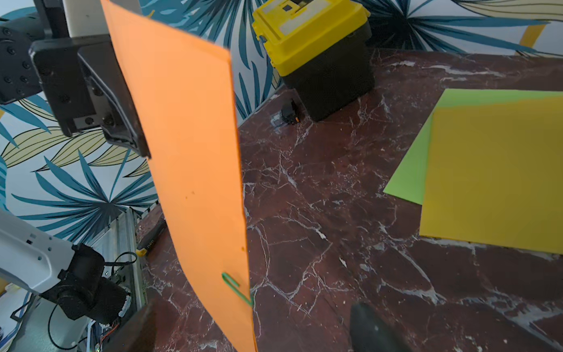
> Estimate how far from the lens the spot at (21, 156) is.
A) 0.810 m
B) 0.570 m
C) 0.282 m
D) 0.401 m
B)
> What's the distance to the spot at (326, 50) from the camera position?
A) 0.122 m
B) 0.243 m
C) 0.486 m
C)
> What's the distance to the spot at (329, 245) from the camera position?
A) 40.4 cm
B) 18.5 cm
A)
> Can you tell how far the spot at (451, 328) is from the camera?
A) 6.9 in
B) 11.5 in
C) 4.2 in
B)
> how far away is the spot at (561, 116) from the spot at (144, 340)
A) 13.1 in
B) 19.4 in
B)
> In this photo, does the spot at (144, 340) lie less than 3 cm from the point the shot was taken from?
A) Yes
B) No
B)
